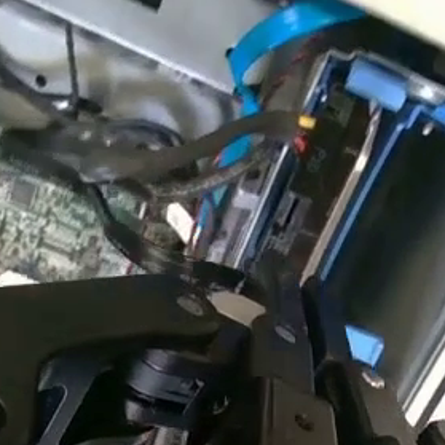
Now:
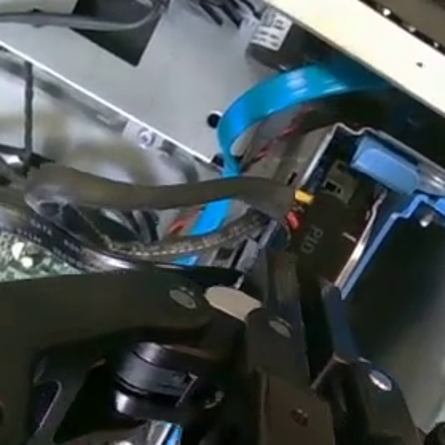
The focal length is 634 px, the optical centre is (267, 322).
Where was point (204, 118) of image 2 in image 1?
[223, 52]
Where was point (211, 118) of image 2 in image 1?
[228, 52]
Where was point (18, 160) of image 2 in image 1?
[68, 105]
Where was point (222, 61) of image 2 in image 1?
out of view
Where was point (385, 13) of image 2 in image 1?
out of view
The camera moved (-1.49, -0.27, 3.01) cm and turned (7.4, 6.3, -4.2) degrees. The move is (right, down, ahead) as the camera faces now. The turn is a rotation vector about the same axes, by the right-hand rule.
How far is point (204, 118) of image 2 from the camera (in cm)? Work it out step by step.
In image 1: (223, 52)
Lens distortion: small
Without the rotation = (223, 52) rotated by (-7.4, -6.3, 4.2) degrees = (172, 137)
Disparity in x = 172 - 204 = -32 px
Pixels from centre = 172 - 267 = -95 px
Depth = (focal length * move right - pixels from centre * move ahead) / disparity = (634 * (-1.49) - (-95) * 3.01) / (-32) = (-944.66 - (-285.95)) / (-32) = -658.71 / (-32) = 20.6 cm
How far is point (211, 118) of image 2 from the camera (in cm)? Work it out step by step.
In image 1: (228, 52)
Lens distortion: small
Without the rotation = (228, 52) rotated by (-7.4, -6.3, 4.2) degrees = (177, 137)
Disparity in x = 177 - 211 = -34 px
Pixels from centre = 177 - 267 = -90 px
Depth = (focal length * move right - pixels from centre * move ahead) / disparity = (634 * (-1.49) - (-90) * 3.01) / (-34) = (-944.66 - (-270.9)) / (-34) = -673.76 / (-34) = 19.8 cm
